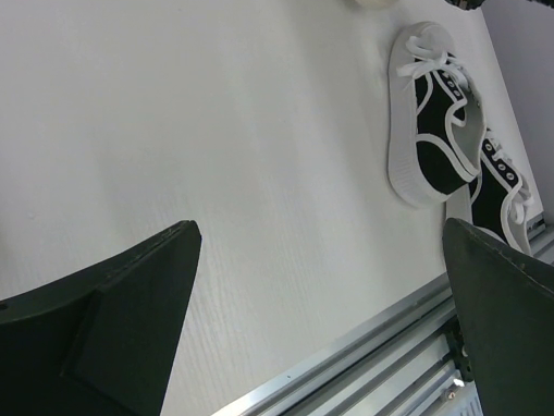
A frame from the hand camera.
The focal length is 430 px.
(1) I want to know how far the black sneaker at (501, 196) is from the camera. Answer in inches.
Solution: 18.5 inches
(2) To pick up the shoe at (438, 121), how wide is it across (inches)?
Solution: 4.0 inches
